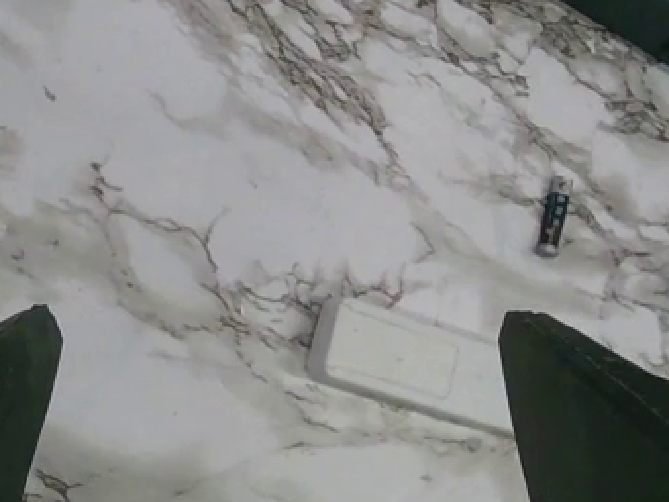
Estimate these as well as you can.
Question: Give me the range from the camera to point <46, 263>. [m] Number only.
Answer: 0.292

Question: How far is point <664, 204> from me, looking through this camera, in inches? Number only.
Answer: 17.1

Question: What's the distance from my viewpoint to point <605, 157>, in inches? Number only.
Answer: 16.5

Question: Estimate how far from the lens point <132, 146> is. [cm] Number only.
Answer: 31.1

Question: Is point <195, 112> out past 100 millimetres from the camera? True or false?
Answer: true

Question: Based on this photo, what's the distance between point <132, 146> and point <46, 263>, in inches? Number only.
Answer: 2.3

